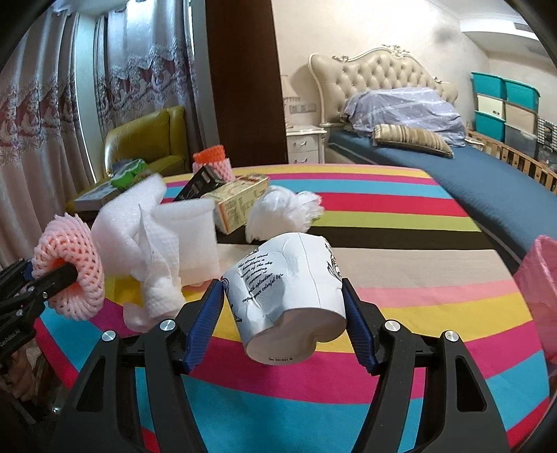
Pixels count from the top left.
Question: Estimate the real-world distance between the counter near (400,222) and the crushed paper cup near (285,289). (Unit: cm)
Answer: 25.3 cm

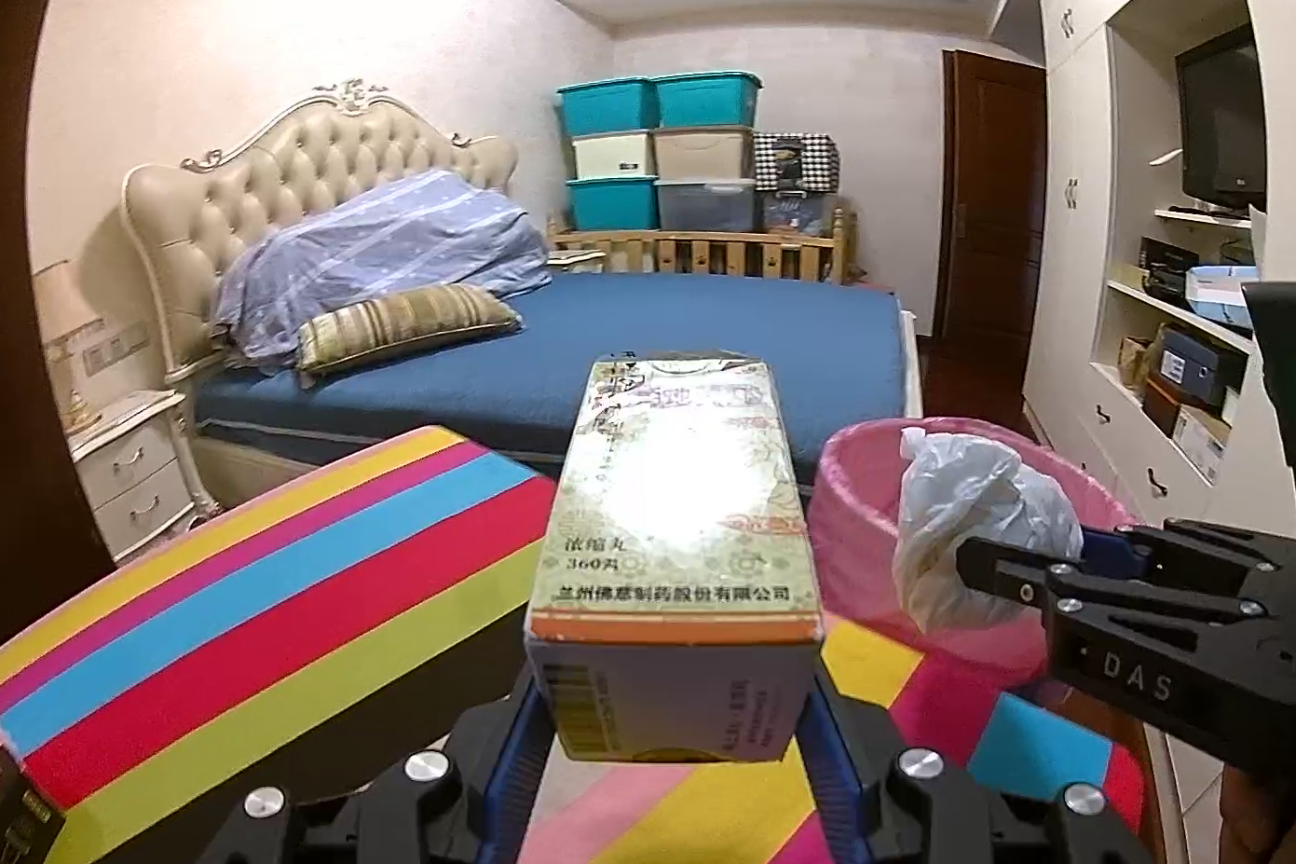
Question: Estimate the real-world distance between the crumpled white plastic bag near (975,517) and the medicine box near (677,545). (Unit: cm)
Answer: 13.9 cm

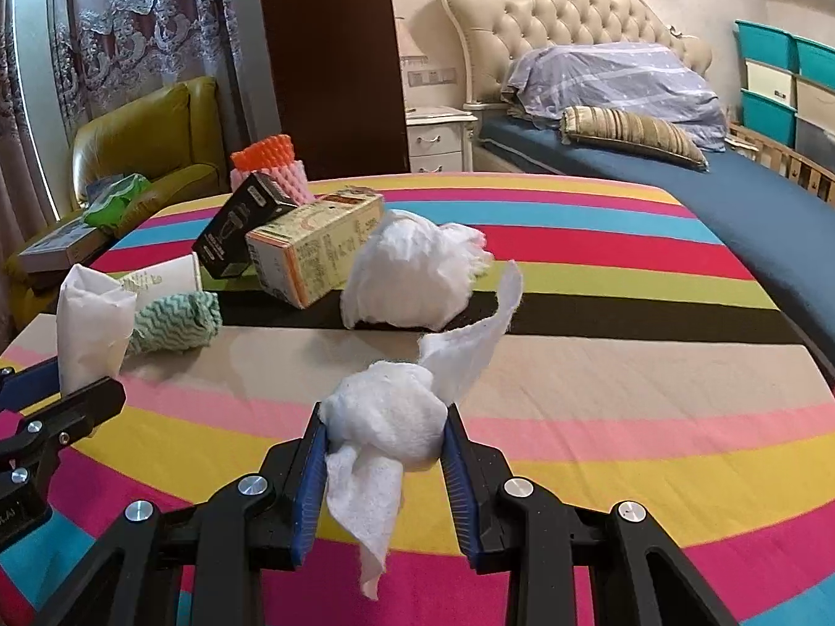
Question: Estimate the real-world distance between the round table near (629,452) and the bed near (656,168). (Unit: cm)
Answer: 118.8 cm

